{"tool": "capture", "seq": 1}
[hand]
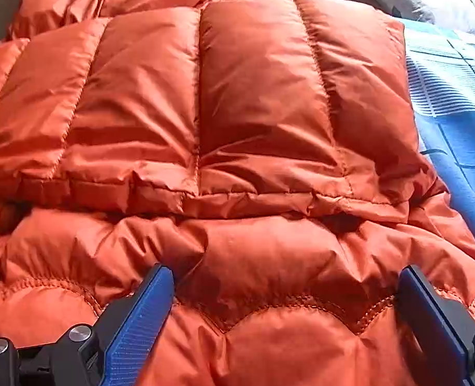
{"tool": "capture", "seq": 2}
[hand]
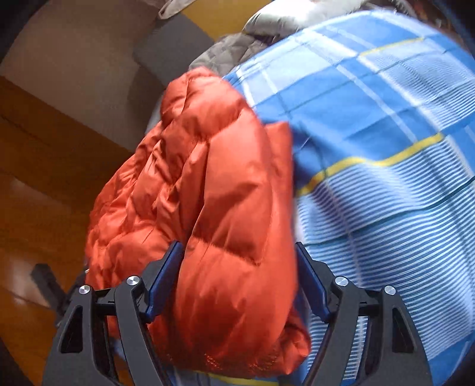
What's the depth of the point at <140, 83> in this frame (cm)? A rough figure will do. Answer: 99 cm.
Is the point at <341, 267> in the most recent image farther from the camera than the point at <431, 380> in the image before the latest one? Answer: Yes.
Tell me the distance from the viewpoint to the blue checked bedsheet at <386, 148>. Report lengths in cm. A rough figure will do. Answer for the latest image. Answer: 11 cm.
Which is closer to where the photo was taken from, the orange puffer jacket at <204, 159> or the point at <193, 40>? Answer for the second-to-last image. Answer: The orange puffer jacket at <204, 159>.
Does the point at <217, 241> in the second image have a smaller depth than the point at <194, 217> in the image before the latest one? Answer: Yes.
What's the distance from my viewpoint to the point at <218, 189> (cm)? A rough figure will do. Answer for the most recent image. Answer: 10 cm.
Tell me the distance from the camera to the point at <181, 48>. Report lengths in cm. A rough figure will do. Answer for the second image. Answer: 65 cm.
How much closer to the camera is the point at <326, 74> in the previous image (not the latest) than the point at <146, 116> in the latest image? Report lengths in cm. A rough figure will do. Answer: 109 cm.
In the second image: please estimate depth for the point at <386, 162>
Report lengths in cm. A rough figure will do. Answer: 10 cm.
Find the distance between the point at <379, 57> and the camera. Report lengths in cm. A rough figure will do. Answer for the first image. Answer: 16 cm.
